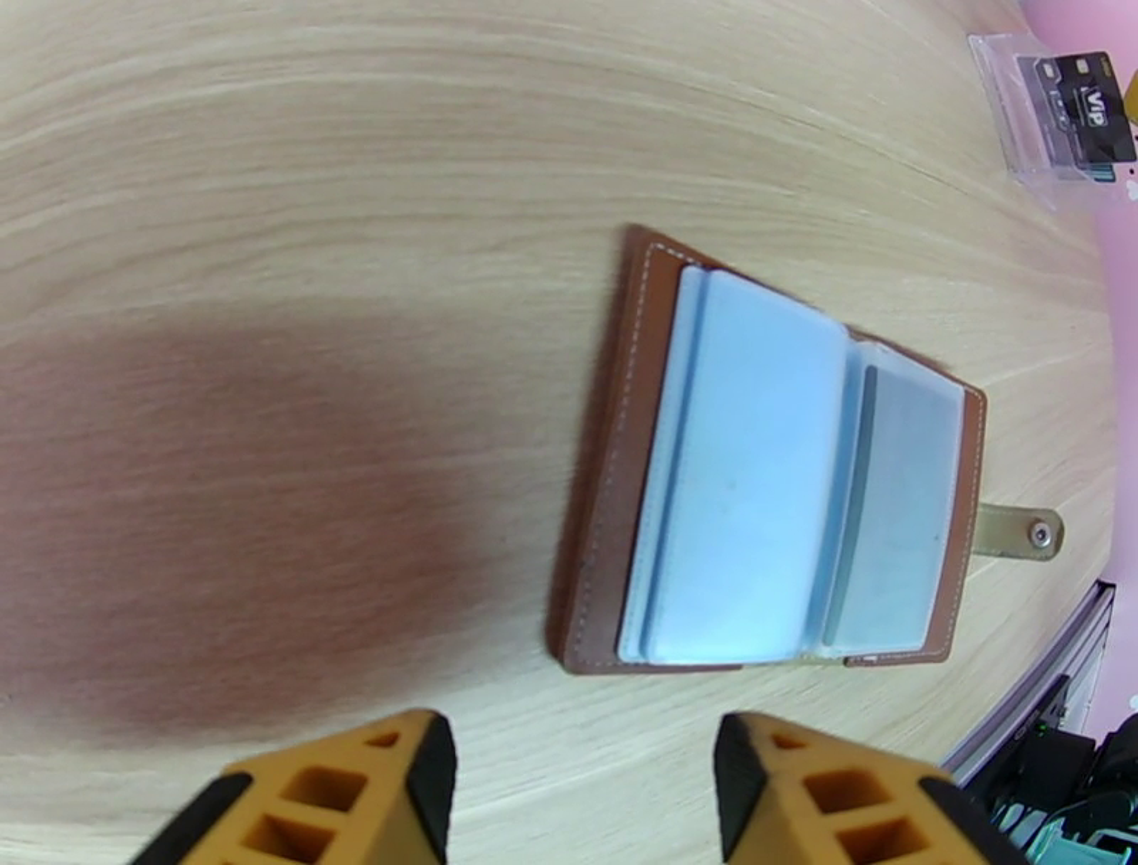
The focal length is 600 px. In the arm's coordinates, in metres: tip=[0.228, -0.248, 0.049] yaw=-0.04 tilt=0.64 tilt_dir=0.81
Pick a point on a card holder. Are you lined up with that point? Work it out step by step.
Card holder: pixel (630, 623)
Going straight down, the gripper lands at: (499, 656)
Offset right in the picture ≈ 0.029 m
Offset up in the picture ≈ 0.008 m
Picture right, in the arm's axes = (cos(yaw), sin(yaw)) = (cos(-0.04), sin(-0.04)) = (0.999, -0.040)
Picture up, in the arm's axes = (-sin(yaw), cos(yaw)) = (0.040, 0.999)
Move = offset right × picture right + offset up × picture up = 0.029 × (0.999, -0.040) + 0.008 × (0.040, 0.999) = (0.029, 0.007) m
New position = tip + move = (0.228, -0.248) + (0.029, 0.007) = (0.257, -0.241) m
Distance to move = √(0.029² + 0.007²) = 0.030 m
Lined up (within 0.02 m)? 0.030 ≥ 0.02, so no
